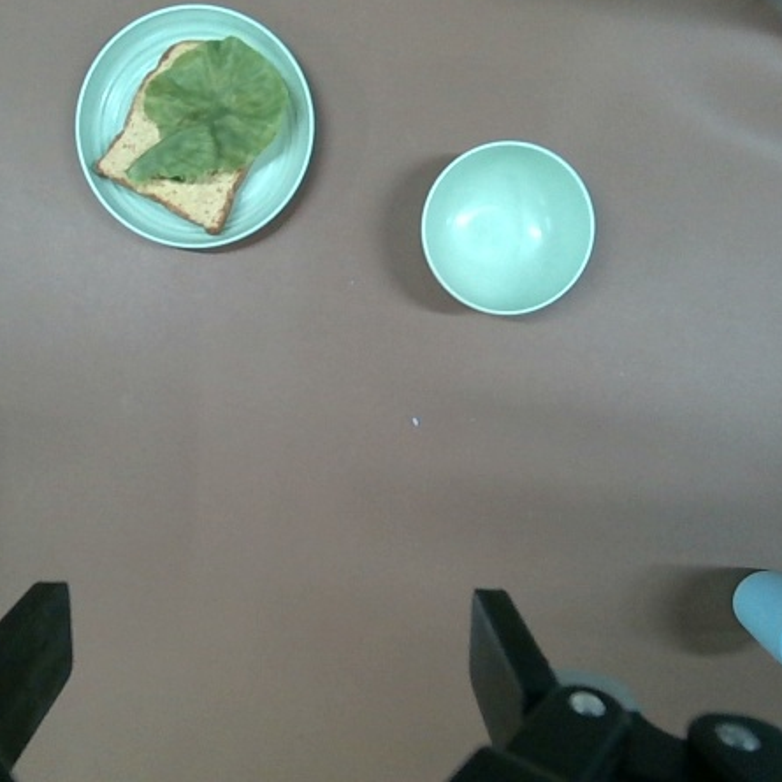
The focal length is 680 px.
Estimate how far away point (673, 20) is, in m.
0.571
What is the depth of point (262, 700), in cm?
62.1
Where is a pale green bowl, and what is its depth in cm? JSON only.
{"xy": [506, 211], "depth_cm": 57.2}
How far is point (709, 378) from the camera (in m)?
0.590
